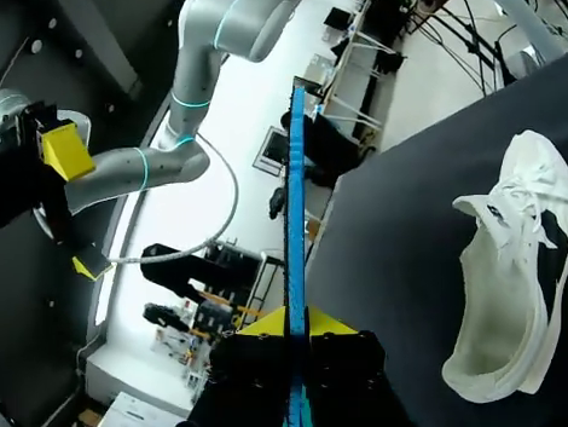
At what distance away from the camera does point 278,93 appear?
3373 millimetres

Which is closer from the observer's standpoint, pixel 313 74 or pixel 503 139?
pixel 503 139

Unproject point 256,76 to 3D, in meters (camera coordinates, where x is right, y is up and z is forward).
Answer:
(-0.418, 1.989, 3.340)

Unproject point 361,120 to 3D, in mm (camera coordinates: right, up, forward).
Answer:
(1006, 1215, 3063)

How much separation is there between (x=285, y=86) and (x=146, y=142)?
207.5 cm

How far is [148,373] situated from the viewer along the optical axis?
277.7cm

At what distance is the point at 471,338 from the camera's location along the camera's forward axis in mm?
163

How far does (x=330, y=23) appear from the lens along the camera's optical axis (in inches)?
132.90

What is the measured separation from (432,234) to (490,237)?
0.738 ft

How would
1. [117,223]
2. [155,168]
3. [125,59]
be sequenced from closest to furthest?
[155,168] < [125,59] < [117,223]

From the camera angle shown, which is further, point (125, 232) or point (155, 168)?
point (125, 232)

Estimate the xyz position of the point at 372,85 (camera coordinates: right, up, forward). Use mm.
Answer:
(1440, 2114, 3643)

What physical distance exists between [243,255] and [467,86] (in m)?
2.693

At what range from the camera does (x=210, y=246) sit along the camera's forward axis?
9.532 feet

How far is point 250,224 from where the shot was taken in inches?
127.75

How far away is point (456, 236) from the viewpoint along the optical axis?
1.067 feet

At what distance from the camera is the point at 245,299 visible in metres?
2.730

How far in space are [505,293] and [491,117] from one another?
0.317m

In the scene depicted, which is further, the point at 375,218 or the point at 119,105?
the point at 119,105

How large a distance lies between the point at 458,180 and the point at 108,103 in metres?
3.566

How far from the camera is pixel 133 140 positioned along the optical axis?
2.719 m

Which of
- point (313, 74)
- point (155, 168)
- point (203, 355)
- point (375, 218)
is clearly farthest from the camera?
point (313, 74)

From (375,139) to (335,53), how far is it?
5.148 ft
